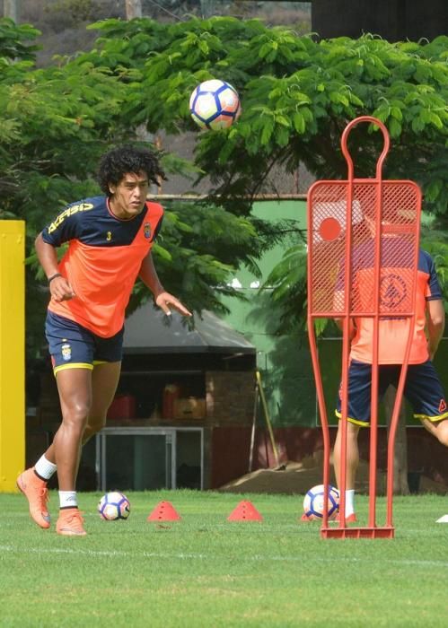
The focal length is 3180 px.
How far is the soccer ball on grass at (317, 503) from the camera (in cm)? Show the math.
Edges: (302, 501), (339, 501)
Actual size ≈ 22.4 cm
Size in pixels = 339 − 302 = 37 px
Distance = focal length × actual size ÷ size in pixels = 3180 × 22.4 ÷ 37 = 1925.2 cm
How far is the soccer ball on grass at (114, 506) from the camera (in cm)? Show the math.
Edges: (97, 506), (130, 506)
Actual size ≈ 20.4 cm
Size in pixels = 130 − 97 = 33 px
Distance = focal length × actual size ÷ size in pixels = 3180 × 20.4 ÷ 33 = 1965.8 cm
